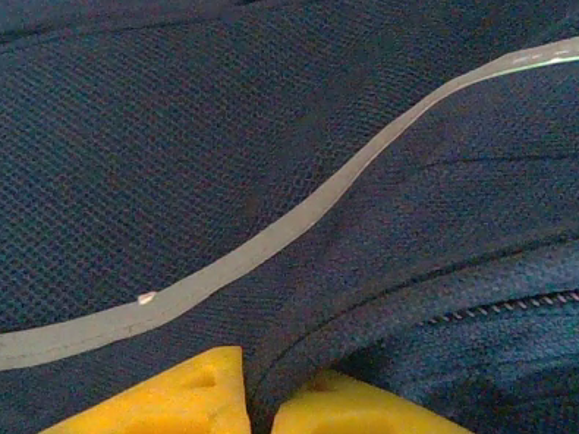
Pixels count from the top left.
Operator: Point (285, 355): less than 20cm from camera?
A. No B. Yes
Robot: B
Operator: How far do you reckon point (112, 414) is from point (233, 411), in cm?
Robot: 1.5cm
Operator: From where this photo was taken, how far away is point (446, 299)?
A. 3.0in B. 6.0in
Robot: A
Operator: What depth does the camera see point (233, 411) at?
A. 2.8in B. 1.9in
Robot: A
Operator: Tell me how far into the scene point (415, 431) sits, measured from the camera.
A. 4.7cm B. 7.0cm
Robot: B
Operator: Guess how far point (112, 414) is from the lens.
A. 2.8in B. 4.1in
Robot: A
